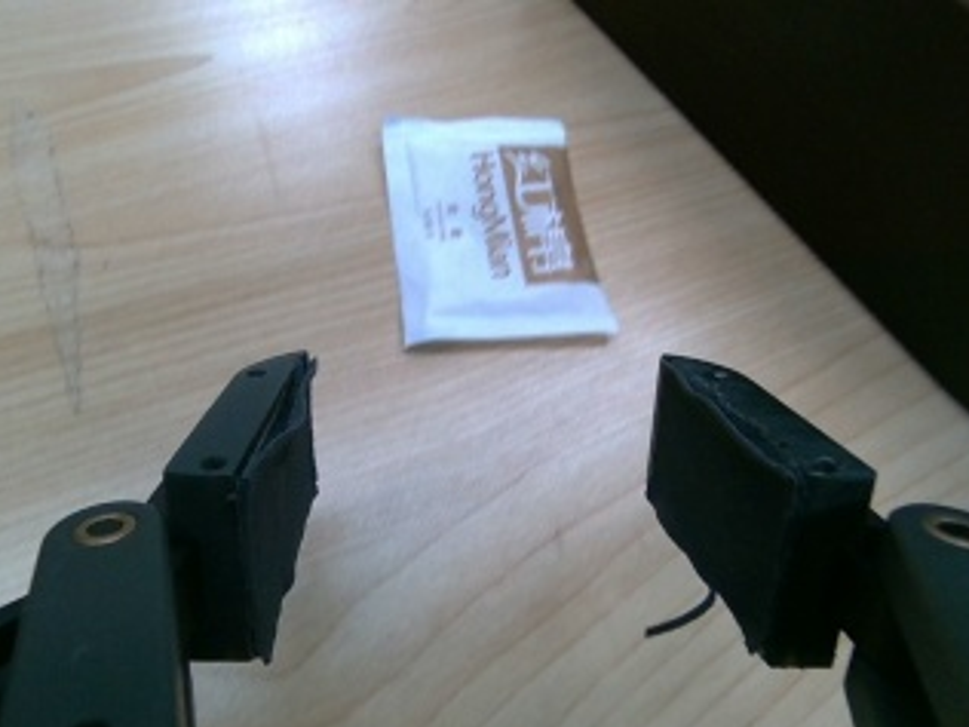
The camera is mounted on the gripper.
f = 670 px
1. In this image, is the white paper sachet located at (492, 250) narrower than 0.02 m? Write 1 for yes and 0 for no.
0
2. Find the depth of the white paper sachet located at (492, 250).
161 mm
